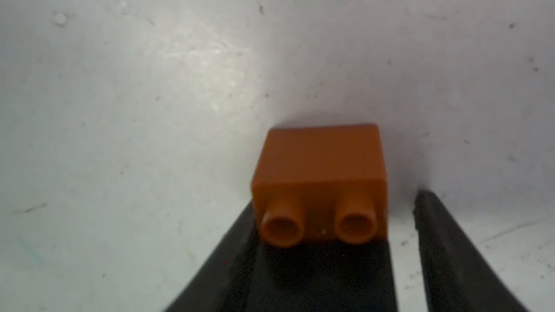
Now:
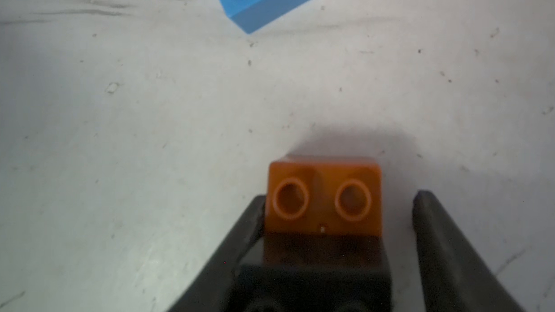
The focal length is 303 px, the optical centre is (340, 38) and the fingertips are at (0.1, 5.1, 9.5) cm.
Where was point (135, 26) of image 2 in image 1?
out of view
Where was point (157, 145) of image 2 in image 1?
[147, 96]
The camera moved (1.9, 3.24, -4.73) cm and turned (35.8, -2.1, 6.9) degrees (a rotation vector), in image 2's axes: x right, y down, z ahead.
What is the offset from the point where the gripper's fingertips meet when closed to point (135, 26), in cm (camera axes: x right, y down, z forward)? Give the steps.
Same point in image 1: out of view, so can't triangulate
Estimated depth ~ 11.7 cm
Right of the camera = (x - centre x) * depth / focal length = (135 - 340) * 11.7 / 303 = -7.9 cm
Down from the camera = (y - centre y) * depth / focal length = (26 - 38) * 11.7 / 303 = -0.5 cm
Offset = (right, down, depth) - fingertips = (-7.9, -0.5, 11.7) - (0.1, 5.1, 9.5) = (-8.0, -5.6, 2.2) cm
Between the fingers? no
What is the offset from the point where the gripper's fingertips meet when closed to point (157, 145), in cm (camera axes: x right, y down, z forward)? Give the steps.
Same point in image 1: (147, 96)
Lens distortion: small
Corrected for the turn = (147, 96) rotated by (-35.8, 2.1, -6.9) degrees = (104, 392)
Shift in y = 392 - 145 = 247 px
Pixels from centre = 392 - 38 = 354 px
Depth = (focal length * move down - pixels from centre * move ahead) / shift = (303 * 3.24 - 354 * (-4.73)) / 247 = (981.72 - (-1674.42)) / 247 = 2656.14 / 247 = 10.8 cm
Right of the camera ~ -6.6 cm
Down from the camera ~ 3.5 cm
Offset = (right, down, depth) - fingertips = (-6.6, 3.5, 10.8) - (0.1, 5.1, 9.5) = (-6.7, -1.6, 1.3) cm
Between the fingers? no
